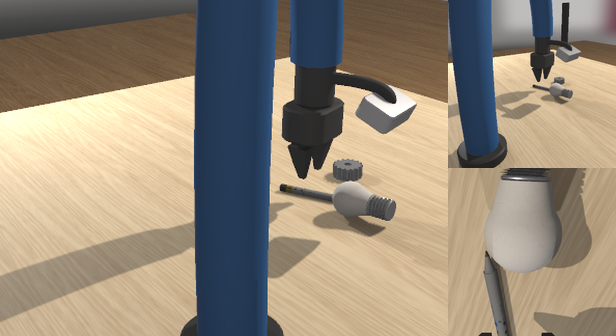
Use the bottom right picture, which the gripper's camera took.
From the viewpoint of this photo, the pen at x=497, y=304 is 13.9 cm away.
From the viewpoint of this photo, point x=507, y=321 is 15.7 cm away.
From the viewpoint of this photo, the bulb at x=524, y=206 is 8.8 cm away.
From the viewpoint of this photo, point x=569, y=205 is 12.7 cm away.
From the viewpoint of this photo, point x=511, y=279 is 14.3 cm away.
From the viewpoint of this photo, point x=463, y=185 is 11.8 cm away.
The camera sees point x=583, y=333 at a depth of 16.7 cm.
